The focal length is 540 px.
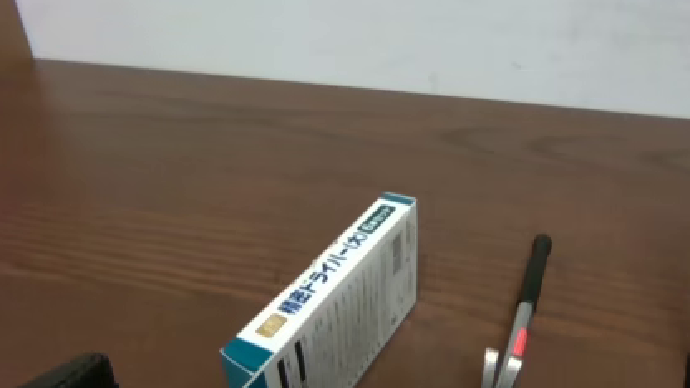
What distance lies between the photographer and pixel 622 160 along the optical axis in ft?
1.58

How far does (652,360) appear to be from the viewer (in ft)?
0.96

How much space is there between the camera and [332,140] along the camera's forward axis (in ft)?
1.73

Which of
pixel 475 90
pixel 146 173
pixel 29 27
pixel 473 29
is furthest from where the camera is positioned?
pixel 29 27

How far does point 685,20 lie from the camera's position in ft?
1.61

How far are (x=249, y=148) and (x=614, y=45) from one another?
381 mm

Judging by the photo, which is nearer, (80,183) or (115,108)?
(80,183)

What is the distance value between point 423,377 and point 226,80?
18.43 inches

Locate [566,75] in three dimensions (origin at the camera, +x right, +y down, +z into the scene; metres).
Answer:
(0.239, -0.128, 0.554)

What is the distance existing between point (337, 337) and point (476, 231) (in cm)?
17.9

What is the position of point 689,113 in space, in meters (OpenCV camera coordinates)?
(0.375, -0.088, 0.540)

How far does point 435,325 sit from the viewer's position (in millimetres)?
325

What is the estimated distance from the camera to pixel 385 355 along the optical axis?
1.015ft

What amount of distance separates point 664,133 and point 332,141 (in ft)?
1.13

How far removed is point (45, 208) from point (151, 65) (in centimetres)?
29.3

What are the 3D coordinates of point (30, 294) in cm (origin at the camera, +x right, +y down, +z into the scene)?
(-19.4, 6.3, 36.5)

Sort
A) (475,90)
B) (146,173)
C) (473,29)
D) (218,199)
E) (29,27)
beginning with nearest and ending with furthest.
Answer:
(218,199)
(146,173)
(473,29)
(475,90)
(29,27)

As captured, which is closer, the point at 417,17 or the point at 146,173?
the point at 146,173

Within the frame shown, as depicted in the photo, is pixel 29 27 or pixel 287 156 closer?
pixel 287 156

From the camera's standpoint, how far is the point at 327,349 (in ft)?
0.83

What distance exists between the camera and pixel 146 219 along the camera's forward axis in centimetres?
42.7

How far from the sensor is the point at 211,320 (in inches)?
13.30

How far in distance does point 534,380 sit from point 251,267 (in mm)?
197
